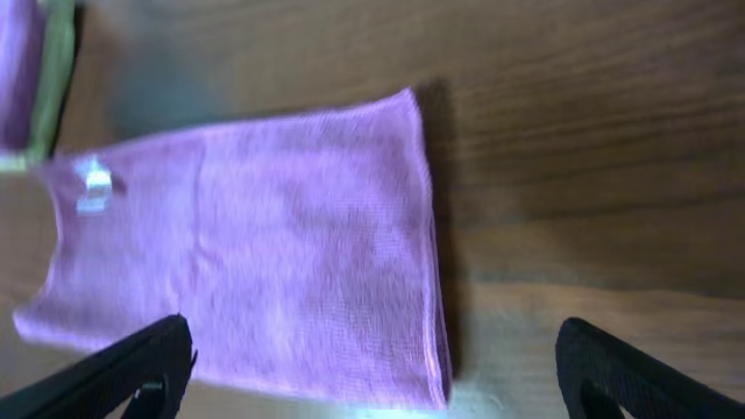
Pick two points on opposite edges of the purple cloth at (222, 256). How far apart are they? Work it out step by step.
Real span ≈ 16.1 cm
Endpoints: (209, 126), (236, 385)
Apparent span = sqrt((236 - 209)^2 + (385 - 126)^2) = 260 px
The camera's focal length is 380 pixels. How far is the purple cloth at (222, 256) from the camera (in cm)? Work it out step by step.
Depth = focal length * real span / apparent span = 380 * 16.1 / 260 = 23.5 cm
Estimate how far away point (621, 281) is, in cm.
14.5
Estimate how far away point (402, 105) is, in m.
0.19
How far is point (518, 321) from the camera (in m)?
0.16
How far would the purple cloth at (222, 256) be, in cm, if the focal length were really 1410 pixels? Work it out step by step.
Depth = focal length * real span / apparent span = 1410 * 16.1 / 260 = 87.3 cm
